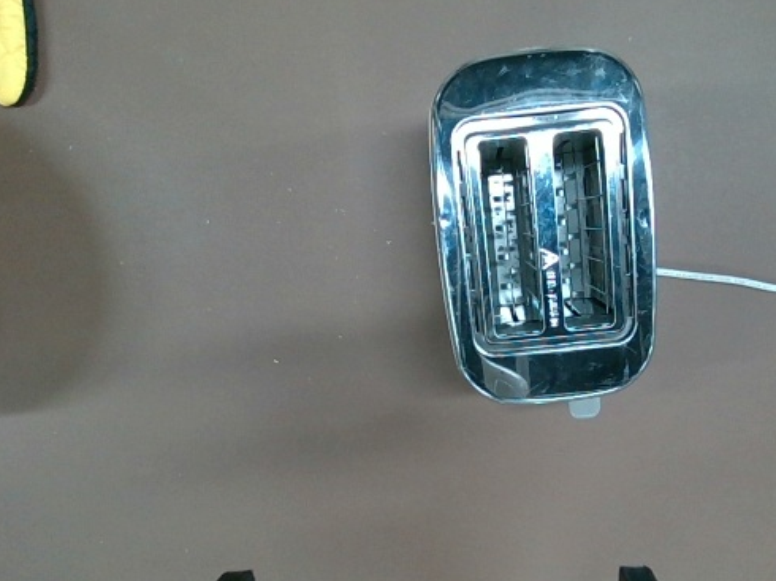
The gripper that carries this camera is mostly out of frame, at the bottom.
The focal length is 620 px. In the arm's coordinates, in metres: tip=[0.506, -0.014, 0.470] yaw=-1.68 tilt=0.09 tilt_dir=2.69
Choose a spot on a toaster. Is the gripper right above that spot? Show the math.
Toaster: pixel (542, 219)
Where the gripper would land: (472, 357)
Error right in the image ≈ 0.051 m
Error up in the image ≈ 0.099 m
Image right, in the arm's axes = (cos(yaw), sin(yaw)) = (cos(-1.68), sin(-1.68)) = (-0.109, -0.994)
Image up, in the arm's axes = (-sin(yaw), cos(yaw)) = (0.994, -0.109)
Move = error right × image right + error up × image up = 0.051 × (-0.109, -0.994) + 0.099 × (0.994, -0.109) = (0.093, -0.061) m
Target = tip + move = (0.506, -0.014) + (0.093, -0.061) = (0.599, -0.075) m
Distance to move = √(0.093² + (-0.061)²) = 0.111 m
Lined up (within 0.02 m)? 0.111 ≥ 0.02, so no
